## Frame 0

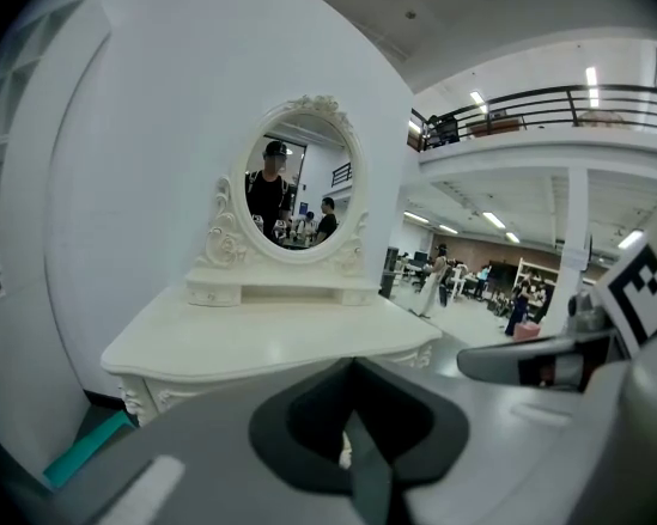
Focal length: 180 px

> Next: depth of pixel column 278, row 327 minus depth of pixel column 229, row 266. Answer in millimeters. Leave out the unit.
-129
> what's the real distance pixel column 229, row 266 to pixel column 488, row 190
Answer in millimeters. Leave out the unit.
4116
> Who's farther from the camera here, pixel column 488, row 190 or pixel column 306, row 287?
pixel column 488, row 190
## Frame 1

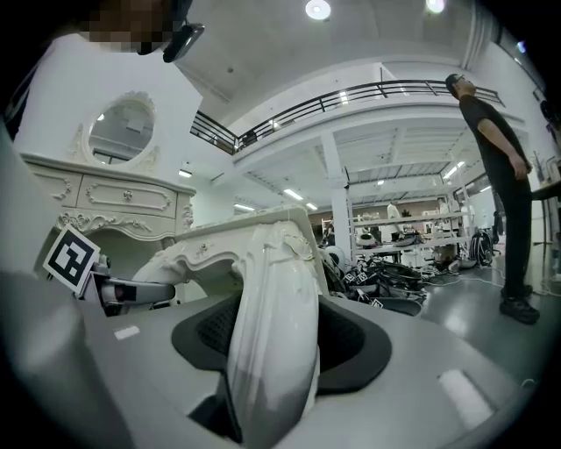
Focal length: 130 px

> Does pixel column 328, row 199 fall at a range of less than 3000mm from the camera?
No.
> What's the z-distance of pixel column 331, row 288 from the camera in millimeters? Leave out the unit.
918
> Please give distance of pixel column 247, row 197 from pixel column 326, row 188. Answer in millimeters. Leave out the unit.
3186
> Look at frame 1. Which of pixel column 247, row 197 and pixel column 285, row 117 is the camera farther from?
pixel column 247, row 197
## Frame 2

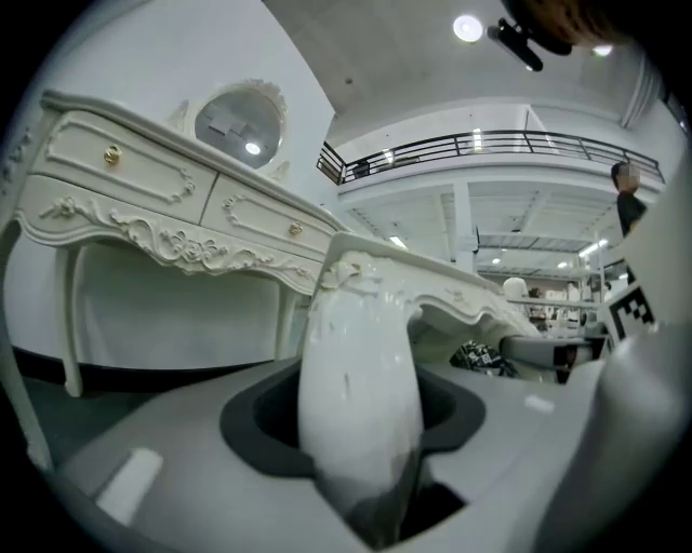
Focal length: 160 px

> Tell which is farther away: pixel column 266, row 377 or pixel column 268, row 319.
pixel column 268, row 319
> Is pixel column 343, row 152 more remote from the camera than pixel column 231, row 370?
Yes.
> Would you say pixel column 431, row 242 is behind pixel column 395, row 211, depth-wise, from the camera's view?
Yes.
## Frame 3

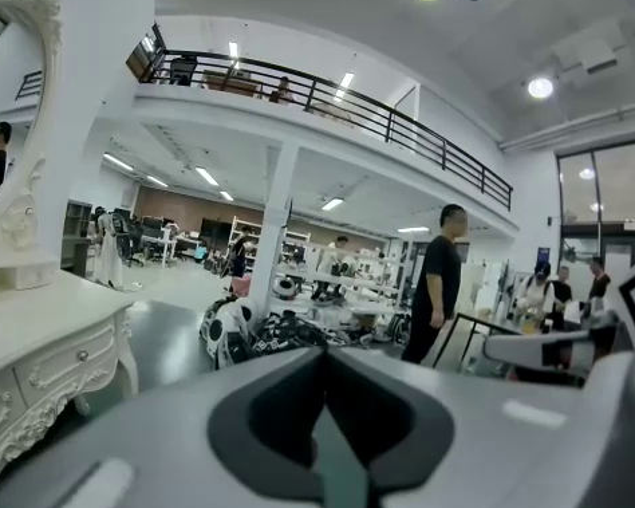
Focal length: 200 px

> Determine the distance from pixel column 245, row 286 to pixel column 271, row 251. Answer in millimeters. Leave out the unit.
1108
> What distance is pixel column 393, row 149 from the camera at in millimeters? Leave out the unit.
2614
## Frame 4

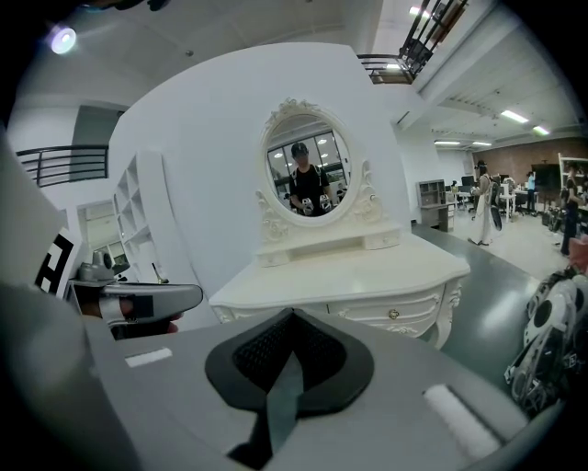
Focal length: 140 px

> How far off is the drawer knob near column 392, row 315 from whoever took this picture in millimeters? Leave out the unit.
329
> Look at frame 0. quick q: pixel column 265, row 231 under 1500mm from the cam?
Yes.
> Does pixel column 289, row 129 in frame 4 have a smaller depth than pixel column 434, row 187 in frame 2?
Yes.
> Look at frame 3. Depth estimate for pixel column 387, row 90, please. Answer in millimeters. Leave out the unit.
3791
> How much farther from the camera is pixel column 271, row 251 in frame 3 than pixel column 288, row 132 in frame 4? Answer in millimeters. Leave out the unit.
1764
